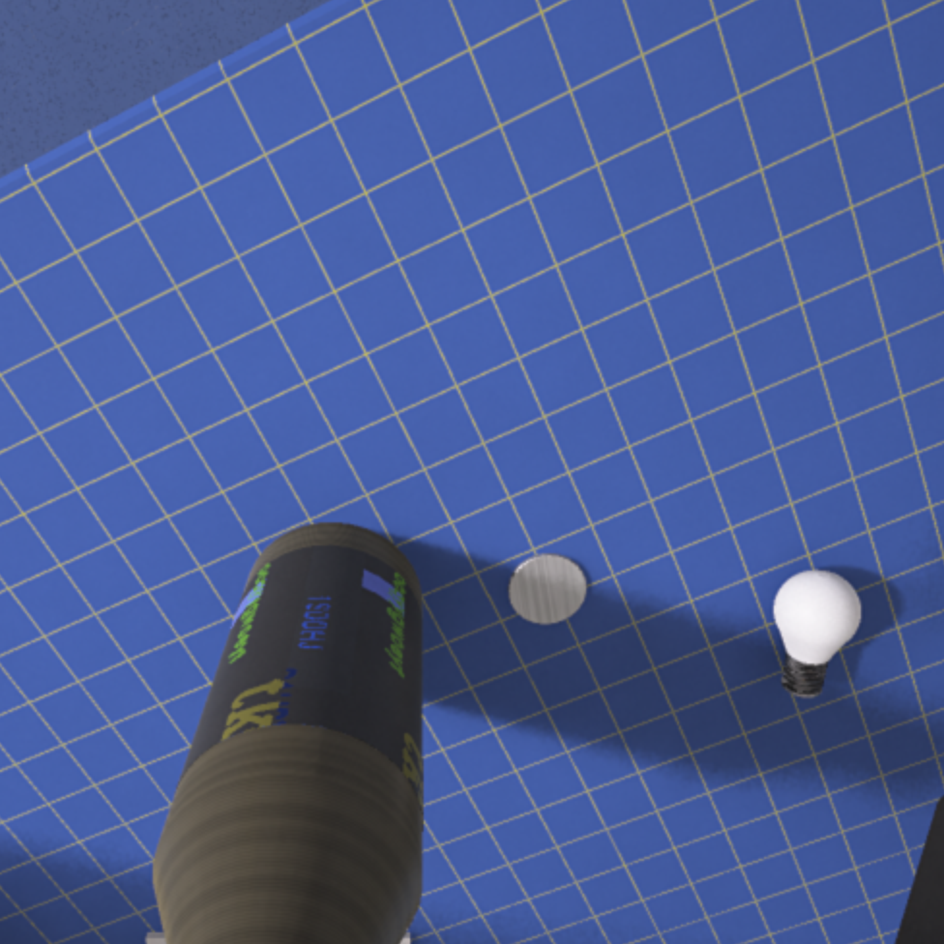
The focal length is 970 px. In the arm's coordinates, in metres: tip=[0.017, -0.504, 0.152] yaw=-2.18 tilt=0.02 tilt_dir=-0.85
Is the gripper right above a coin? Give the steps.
Coin: pixel (546, 589)
Where the gripper would land: (425, 375)
Offset right in the picture ≈ 0.036 m
Offset up in the picture ≈ -0.064 m
Picture right, in the arm's axes = (cos(yaw), sin(yaw)) = (cos(-2.18), sin(-2.18)) = (-0.572, -0.820)
Picture up, in the arm's axes = (-sin(yaw), cos(yaw)) = (0.820, -0.572)
Move = offset right * picture right + offset up * picture up = 0.036 * (-0.572, -0.820) + (-0.064) * (0.820, -0.572) = (-0.073, 0.007) m
Target = tip + move = (0.017, -0.504) + (-0.073, 0.007) = (-0.056, -0.497) m
Length of the move = sqrt((-0.073)^2 + 0.007^2) = 0.073 m
Lined up (within 0.02 m)? 0.073 >= 0.02, so no
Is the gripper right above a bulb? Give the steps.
Bulb: pixel (813, 627)
Where the gripper would land: (425, 375)
Offset right in the picture ≈ 0.107 m
Offset up in the picture ≈ -0.066 m
Picture right, in the arm's axes = (cos(yaw), sin(yaw)) = (cos(-2.18), sin(-2.18)) = (-0.572, -0.820)
Picture up, in the arm's axes = (-sin(yaw), cos(yaw)) = (0.820, -0.572)
Move = offset right * picture right + offset up * picture up = 0.107 * (-0.572, -0.820) + (-0.066) * (0.820, -0.572) = (-0.115, -0.050) m
Target = tip + move = (0.017, -0.504) + (-0.115, -0.050) = (-0.098, -0.554) m
Length of the move = sqrt((-0.115)^2 + (-0.050)^2) = 0.125 m
Lined up (within 0.02 m)? 0.125 >= 0.02, so no
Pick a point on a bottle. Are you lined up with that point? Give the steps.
Bottle: pixel (296, 813)
Where the gripper would land: (425, 375)
Offset right in the picture ≈ -0.023 m
Offset up in the picture ≈ -0.045 m
Picture right, in the arm's axes = (cos(yaw), sin(yaw)) = (cos(-2.18), sin(-2.18)) = (-0.572, -0.820)
Picture up, in the arm's axes = (-sin(yaw), cos(yaw)) = (0.820, -0.572)
Move = offset right * picture right + offset up * picture up = -0.023 * (-0.572, -0.820) + (-0.045) * (0.820, -0.572) = (-0.024, 0.045) m
Target = tip + move = (0.017, -0.504) + (-0.024, 0.045) = (-0.007, -0.459) m
Length of the move = sqrt((-0.024)^2 + 0.045^2) = 0.051 m
Lined up (within 0.02 m)? 0.051 >= 0.02, so no
